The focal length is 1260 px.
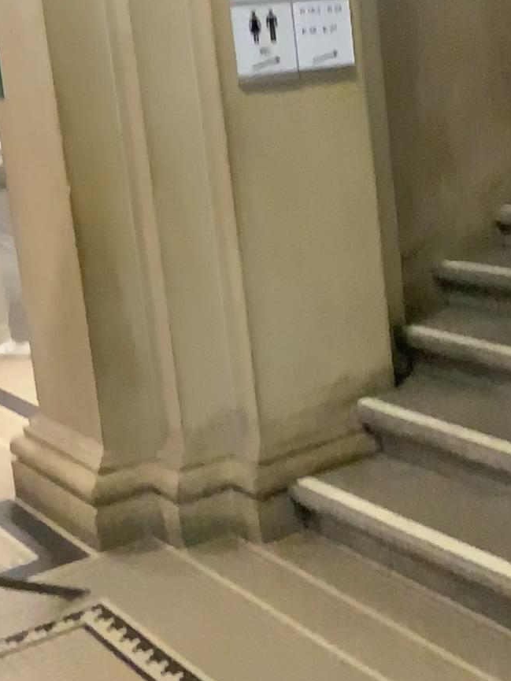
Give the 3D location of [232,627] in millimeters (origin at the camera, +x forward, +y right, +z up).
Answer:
(3355, -56, -744)

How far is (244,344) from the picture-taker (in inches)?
155

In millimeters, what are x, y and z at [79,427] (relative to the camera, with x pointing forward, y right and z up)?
(4130, -560, -274)

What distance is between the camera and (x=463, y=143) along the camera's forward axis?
4604 millimetres

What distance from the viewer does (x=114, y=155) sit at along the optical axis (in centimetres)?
385

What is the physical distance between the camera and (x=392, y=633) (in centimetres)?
321

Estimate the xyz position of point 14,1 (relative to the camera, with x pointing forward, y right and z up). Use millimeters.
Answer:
(3807, -723, 1017)

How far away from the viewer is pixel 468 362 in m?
4.10

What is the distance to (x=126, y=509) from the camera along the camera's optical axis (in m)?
4.03

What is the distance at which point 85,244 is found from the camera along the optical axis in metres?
3.96

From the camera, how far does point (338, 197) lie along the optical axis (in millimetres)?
4044

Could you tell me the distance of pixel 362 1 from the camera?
415cm

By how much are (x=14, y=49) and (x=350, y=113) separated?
1.06 metres
